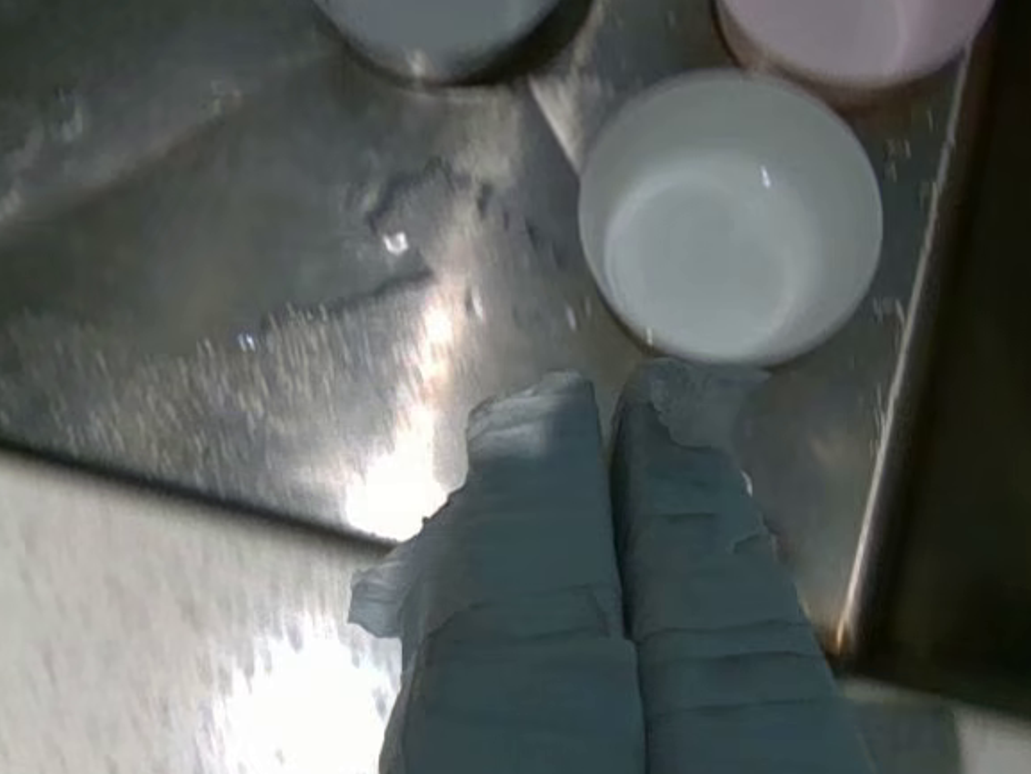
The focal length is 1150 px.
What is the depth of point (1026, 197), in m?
0.447
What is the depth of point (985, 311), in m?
0.460
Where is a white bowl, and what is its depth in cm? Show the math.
Position in the image: (729, 213)
Endpoints: (577, 208), (882, 225)
Apparent size = sqrt((882 - 577)^2 + (225 - 208)^2) = 305 px
Real size ≈ 12.6 cm
Depth = focal length * real size / apparent size = 1150 * 12.6 / 305 = 47.5 cm
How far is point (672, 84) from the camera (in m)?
0.484
